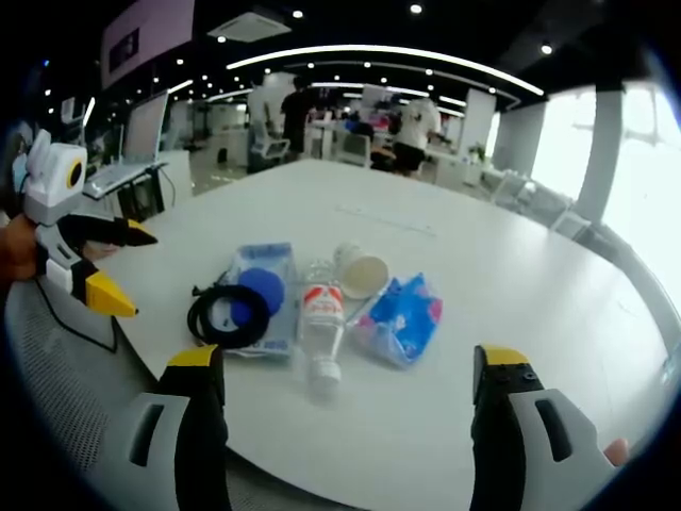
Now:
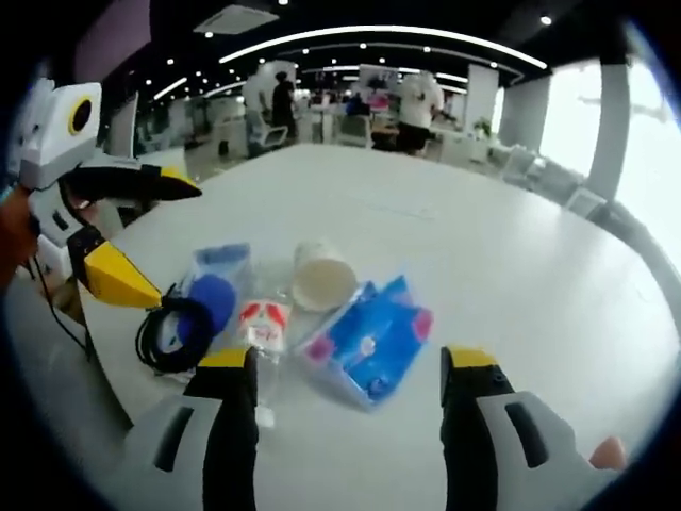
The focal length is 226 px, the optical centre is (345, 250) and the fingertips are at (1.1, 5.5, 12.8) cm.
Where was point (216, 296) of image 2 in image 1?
[265, 285]
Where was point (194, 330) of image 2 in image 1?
[247, 312]
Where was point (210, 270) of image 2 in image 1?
[255, 264]
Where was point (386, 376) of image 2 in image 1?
[414, 344]
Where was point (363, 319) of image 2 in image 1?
[395, 304]
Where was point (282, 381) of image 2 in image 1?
[341, 345]
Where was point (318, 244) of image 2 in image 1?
[356, 246]
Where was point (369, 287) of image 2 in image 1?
[394, 283]
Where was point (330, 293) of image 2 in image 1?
[368, 284]
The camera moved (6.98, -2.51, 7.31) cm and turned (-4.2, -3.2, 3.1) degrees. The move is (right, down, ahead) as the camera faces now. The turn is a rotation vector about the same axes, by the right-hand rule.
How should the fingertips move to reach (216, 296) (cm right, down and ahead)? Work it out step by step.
Match in image 1: (265, 285)
Lens distortion: too large to triangulate
Depth by eye ≈ 25.3 cm
Right of the camera ≈ -16.6 cm
Down from the camera ≈ 5.9 cm
From the fingertips = (right, down, depth) − fingertips = (-16.6, 5.9, 25.3) − (1.1, 5.5, 12.8) = (-17.7, 0.4, 12.5) cm
Would closing now pinch that exact spot? no
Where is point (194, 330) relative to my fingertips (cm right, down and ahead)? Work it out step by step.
Match in image 1: (247, 312)
Lens distortion: too large to triangulate
Depth by eye ≈ 20.5 cm
Right of the camera ≈ -17.3 cm
Down from the camera ≈ 9.1 cm
From the fingertips = (right, down, depth) − fingertips = (-17.3, 9.1, 20.5) − (1.1, 5.5, 12.8) = (-18.4, 3.6, 7.7) cm
Would closing now pinch that exact spot? no
